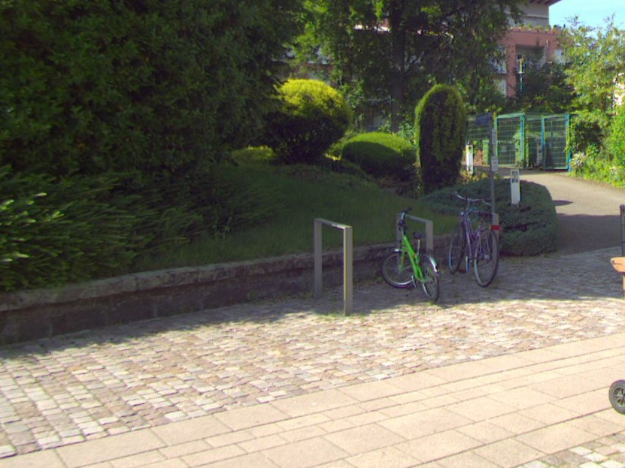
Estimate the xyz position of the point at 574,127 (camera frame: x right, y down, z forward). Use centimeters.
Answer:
(975, -377, 2647)

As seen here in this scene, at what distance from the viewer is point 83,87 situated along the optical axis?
7.73 meters

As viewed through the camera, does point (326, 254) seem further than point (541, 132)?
No

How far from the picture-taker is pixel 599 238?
43.6 ft

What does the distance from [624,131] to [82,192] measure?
18.5 meters

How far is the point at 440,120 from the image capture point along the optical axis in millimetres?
15386

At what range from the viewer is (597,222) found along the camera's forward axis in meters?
15.6

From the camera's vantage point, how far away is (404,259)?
9.10 meters

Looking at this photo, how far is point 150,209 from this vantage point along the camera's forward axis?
8.47 m

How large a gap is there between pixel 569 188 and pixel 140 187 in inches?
635

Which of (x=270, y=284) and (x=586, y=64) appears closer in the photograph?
(x=270, y=284)

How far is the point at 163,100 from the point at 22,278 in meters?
2.32

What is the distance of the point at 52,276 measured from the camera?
281 inches

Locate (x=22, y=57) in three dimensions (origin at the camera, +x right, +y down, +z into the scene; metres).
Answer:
(-2.57, -1.56, 7.28)

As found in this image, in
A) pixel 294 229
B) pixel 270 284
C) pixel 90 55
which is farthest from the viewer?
pixel 294 229

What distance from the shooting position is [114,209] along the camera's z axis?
8301 millimetres

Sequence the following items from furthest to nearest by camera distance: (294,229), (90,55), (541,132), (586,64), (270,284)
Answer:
1. (541,132)
2. (586,64)
3. (294,229)
4. (270,284)
5. (90,55)

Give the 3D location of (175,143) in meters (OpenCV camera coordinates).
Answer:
(-1.55, -1.04, 9.11)

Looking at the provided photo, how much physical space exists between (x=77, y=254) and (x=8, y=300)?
745mm

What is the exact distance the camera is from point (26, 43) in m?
7.72

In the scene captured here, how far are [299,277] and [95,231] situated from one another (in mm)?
2309

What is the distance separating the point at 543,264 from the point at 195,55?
5701mm

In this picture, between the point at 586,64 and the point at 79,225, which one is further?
the point at 586,64
